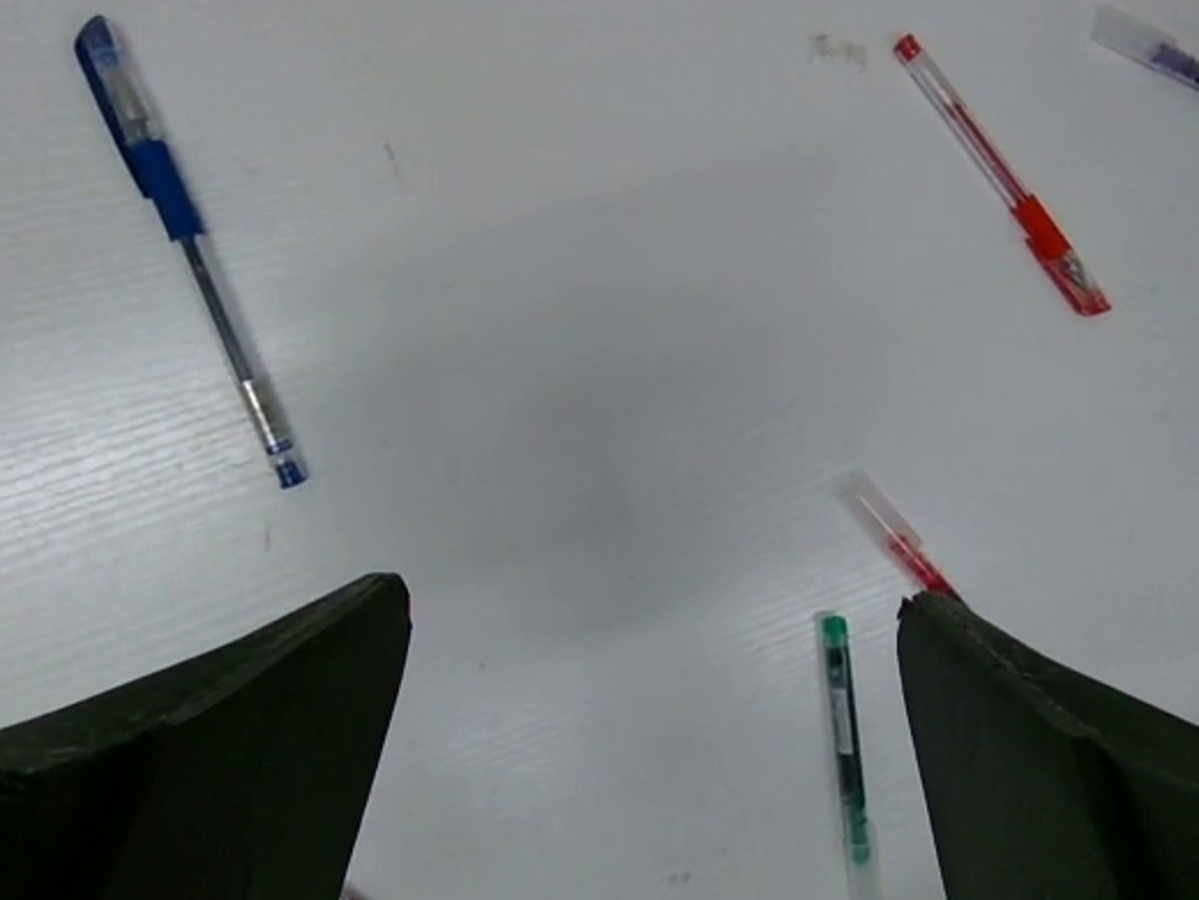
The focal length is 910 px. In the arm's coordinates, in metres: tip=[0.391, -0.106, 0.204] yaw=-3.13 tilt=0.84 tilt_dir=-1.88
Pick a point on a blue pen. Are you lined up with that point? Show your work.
Blue pen: pixel (118, 98)
Where the gripper would land if it went straight down: (491, 496)
Error right in the picture ≈ -0.113 m
Error up in the picture ≈ 0.124 m
Picture right, in the arm's axes = (cos(yaw), sin(yaw)) = (cos(-3.13), sin(-3.13)) = (-1.000, -0.012)
Picture up, in the arm's axes = (-sin(yaw), cos(yaw)) = (0.012, -1.000)
Move = error right · picture right + error up · picture up = -0.113 · (-1.000, -0.012) + 0.124 · (0.012, -1.000) = (0.114, -0.123) m
Target = tip + move = (0.391, -0.106) + (0.114, -0.123) = (0.505, -0.229) m
Distance to move = √(0.114² + (-0.123)²) = 0.168 m
Lined up (within 0.02 m)? 0.168 ≥ 0.02, so no
